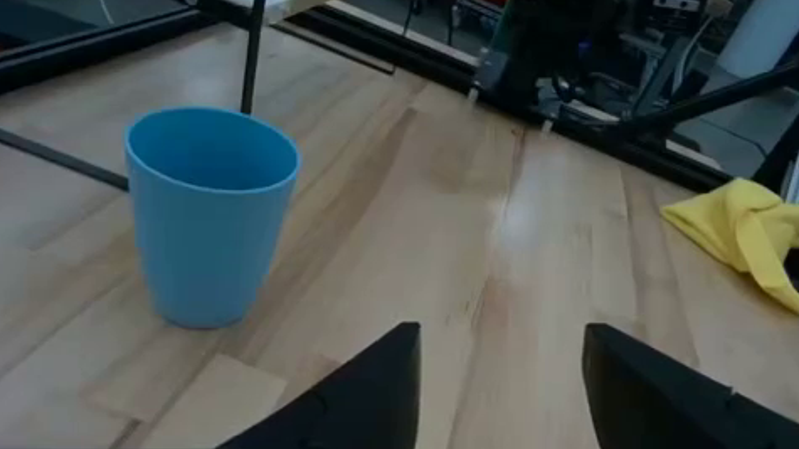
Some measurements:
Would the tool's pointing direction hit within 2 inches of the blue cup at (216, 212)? no
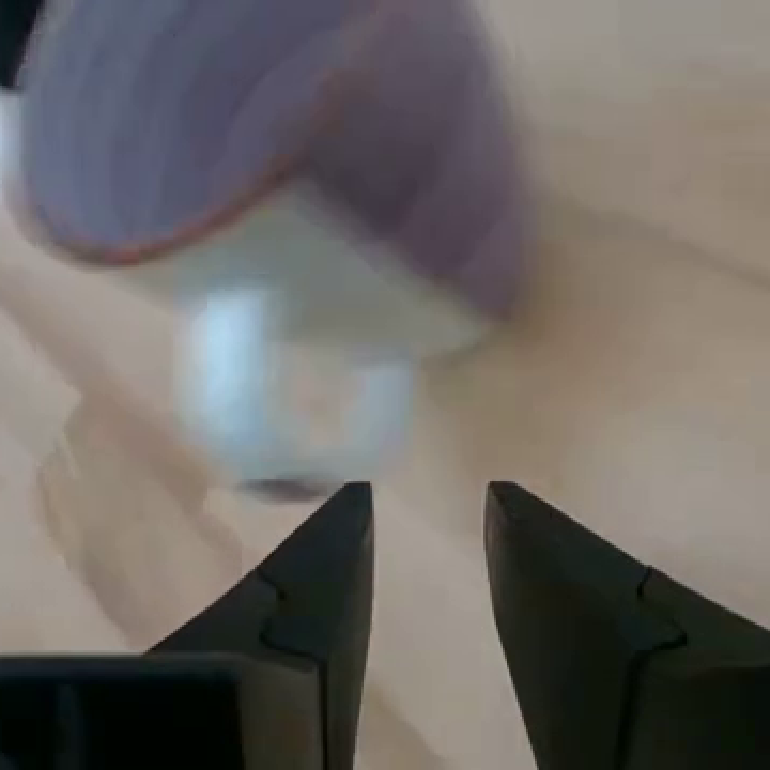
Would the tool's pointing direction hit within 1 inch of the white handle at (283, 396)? no
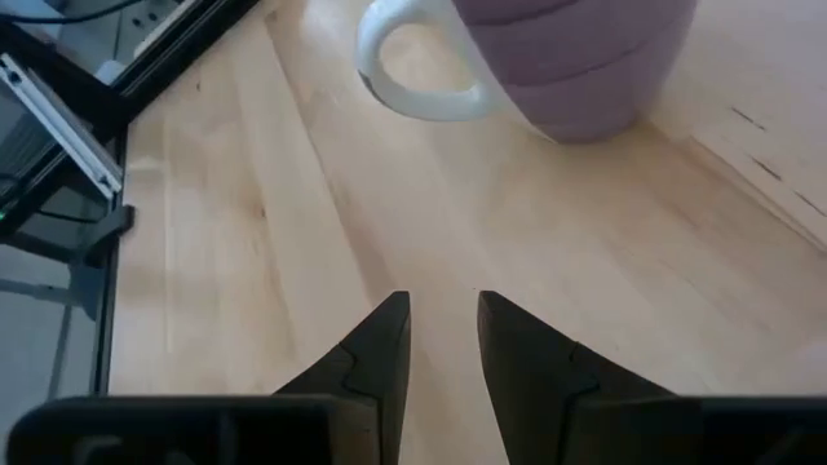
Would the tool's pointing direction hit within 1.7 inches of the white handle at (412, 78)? no
